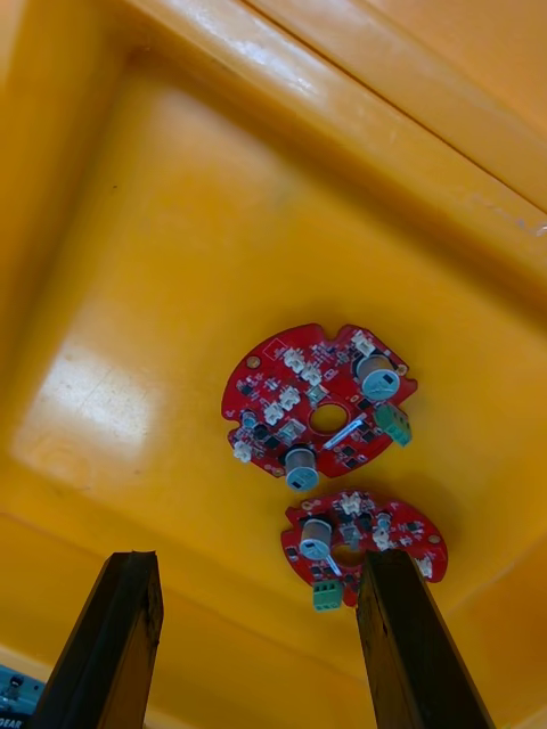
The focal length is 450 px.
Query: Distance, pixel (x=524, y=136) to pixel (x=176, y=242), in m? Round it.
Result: 0.14
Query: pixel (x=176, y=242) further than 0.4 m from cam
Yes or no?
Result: no
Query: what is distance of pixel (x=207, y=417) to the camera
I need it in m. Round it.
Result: 0.24
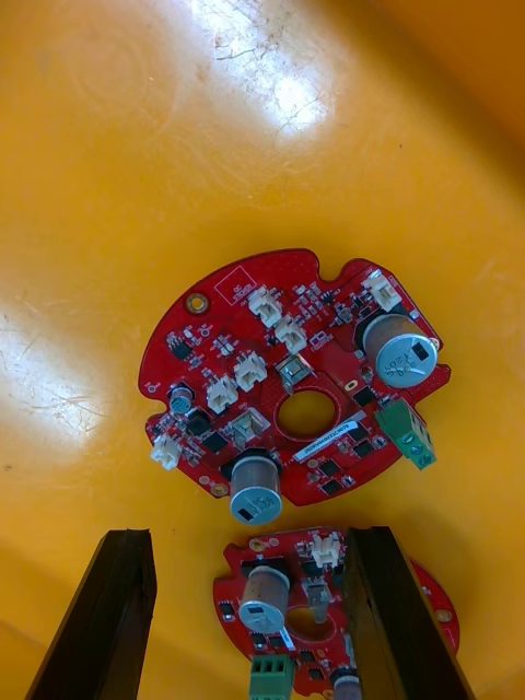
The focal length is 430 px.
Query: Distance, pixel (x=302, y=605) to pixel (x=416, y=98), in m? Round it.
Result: 0.17
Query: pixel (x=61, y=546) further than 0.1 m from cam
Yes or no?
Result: yes
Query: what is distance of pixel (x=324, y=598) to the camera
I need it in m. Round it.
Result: 0.16
